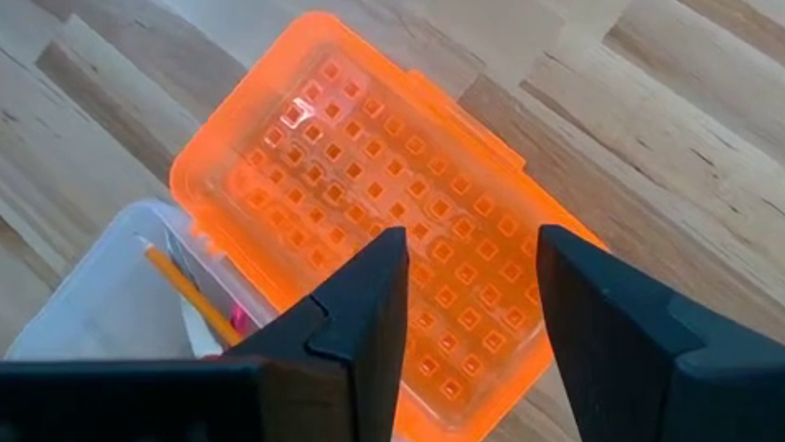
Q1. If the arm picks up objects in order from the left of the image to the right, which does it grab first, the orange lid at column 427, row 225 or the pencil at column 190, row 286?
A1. the pencil

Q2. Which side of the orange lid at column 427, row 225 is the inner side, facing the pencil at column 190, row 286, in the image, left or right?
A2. left

